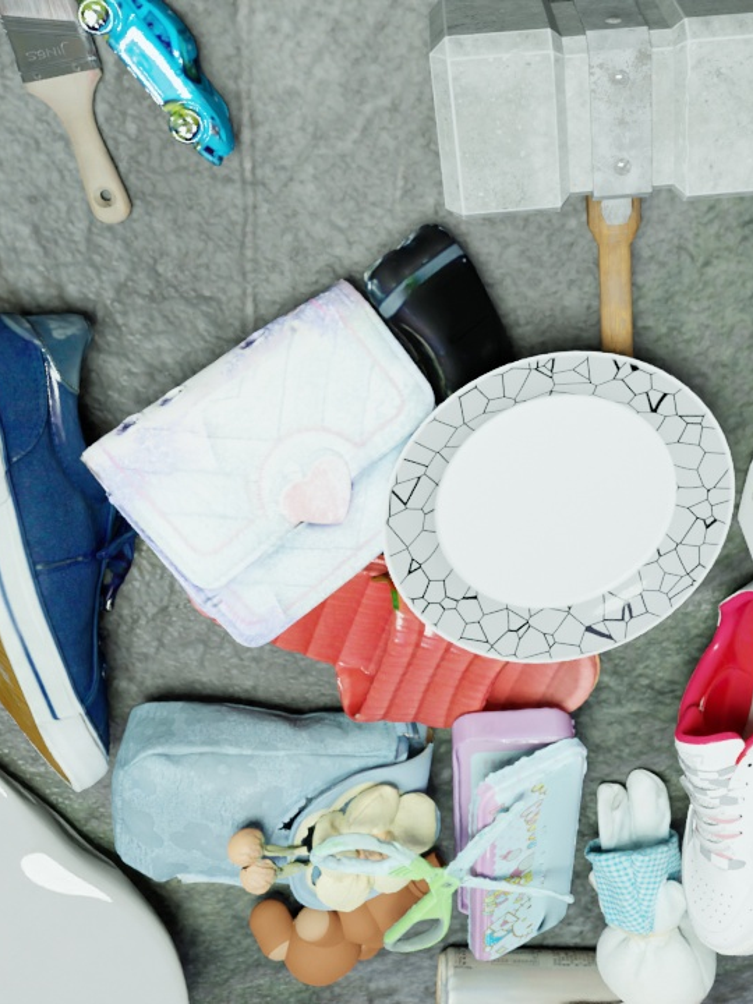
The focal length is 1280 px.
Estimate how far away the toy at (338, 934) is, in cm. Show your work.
Edge pixels: (250, 913), (426, 893)
Actual size across the line of sight ≈ 11.8 cm
Apparent size = sqrt((426 - 250)^2 + (913 - 893)^2) = 177 px
Depth = focal length * actual size / apparent size = 1280 * 11.8 / 177 = 85.3 cm
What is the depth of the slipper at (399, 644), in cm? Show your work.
Edge pixels: (325, 597), (575, 709)
Actual size across the line of sight ≈ 15.8 cm
Apparent size = sqrt((575 - 325)^2 + (709 - 597)^2) = 274 px
Depth = focal length * actual size / apparent size = 1280 * 15.8 / 274 = 73.8 cm
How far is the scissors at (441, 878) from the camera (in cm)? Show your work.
Edge pixels: (312, 849), (541, 797)
Actual size across the line of sight ≈ 13.6 cm
Apparent size = sqrt((541 - 312)^2 + (849 - 797)^2) = 235 px
Depth = focal length * actual size / apparent size = 1280 * 13.6 / 235 = 74.1 cm
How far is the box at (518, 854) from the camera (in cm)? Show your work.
Edge pixels: (515, 709), (523, 944)
Actual size across the line of sight ≈ 14.7 cm
Apparent size = sqrt((523 - 515)^2 + (944 - 709)^2) = 235 px
Depth = focal length * actual size / apparent size = 1280 * 14.7 / 235 = 80.1 cm
